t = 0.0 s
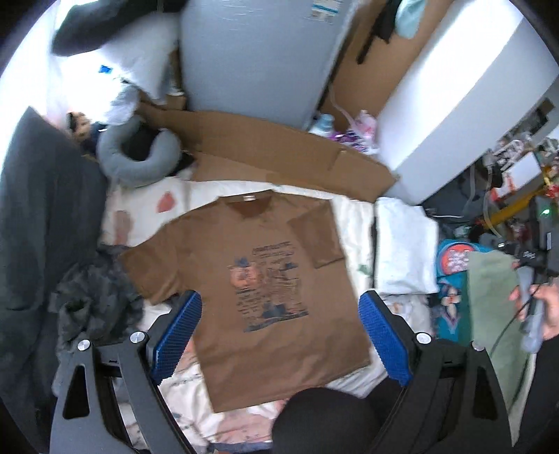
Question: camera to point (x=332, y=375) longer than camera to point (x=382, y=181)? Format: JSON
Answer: {"value": false}

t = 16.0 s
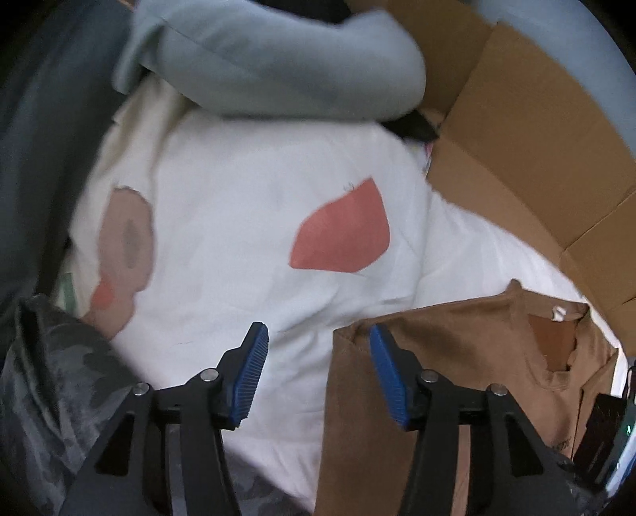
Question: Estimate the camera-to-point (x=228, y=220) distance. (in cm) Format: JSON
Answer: {"value_cm": 13.3}

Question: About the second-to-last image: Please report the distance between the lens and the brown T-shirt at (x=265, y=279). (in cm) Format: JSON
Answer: {"value_cm": 63.2}

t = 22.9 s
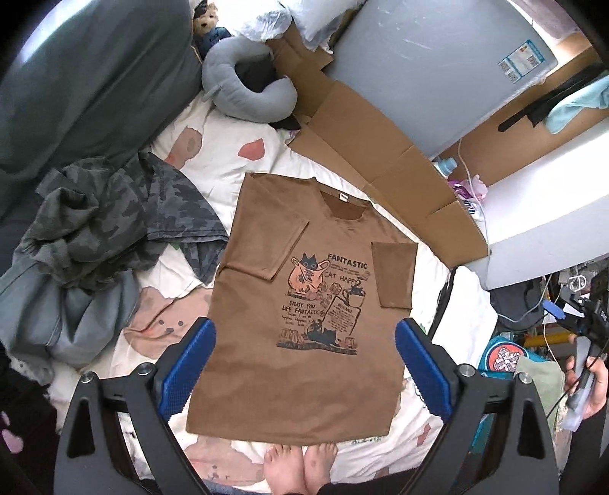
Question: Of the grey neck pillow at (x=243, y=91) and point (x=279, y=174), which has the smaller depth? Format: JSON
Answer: {"value": "grey neck pillow at (x=243, y=91)"}

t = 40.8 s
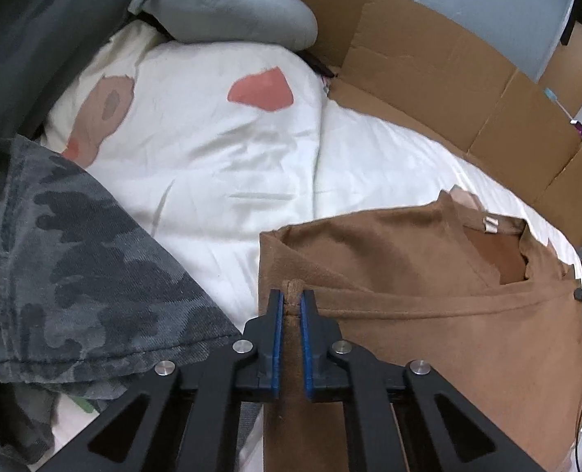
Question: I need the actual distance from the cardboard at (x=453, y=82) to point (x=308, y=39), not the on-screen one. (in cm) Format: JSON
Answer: {"value_cm": 24.8}

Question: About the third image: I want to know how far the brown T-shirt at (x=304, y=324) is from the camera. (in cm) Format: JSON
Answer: {"value_cm": 50.4}

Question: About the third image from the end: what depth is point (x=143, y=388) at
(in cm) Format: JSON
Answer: {"value_cm": 6.2}

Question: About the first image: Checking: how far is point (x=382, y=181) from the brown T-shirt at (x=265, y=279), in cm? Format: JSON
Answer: {"value_cm": 52.5}

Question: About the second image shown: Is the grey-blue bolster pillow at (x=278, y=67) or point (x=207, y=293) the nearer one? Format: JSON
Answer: {"value": "grey-blue bolster pillow at (x=278, y=67)"}

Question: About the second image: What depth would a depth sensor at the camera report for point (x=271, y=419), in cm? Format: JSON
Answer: {"value_cm": 13.2}

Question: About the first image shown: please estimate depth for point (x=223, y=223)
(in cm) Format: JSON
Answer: {"value_cm": 66.6}

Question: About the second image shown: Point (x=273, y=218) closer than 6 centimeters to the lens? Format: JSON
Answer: {"value": false}

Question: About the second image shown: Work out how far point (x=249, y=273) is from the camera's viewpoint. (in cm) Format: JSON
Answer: {"value_cm": 13.5}

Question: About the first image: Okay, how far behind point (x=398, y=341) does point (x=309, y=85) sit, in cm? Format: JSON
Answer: {"value_cm": 44.2}

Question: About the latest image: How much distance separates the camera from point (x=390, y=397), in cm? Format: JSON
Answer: {"value_cm": 6.3}

